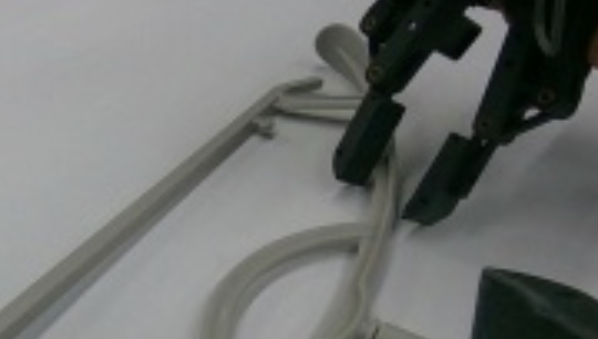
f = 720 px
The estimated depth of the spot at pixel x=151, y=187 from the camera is 32 cm.
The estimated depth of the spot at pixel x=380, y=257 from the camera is 30 cm.
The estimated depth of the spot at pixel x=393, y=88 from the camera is 33 cm.
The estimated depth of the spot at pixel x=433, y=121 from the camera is 41 cm.
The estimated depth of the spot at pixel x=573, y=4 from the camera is 28 cm.
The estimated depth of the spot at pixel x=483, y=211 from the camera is 34 cm.
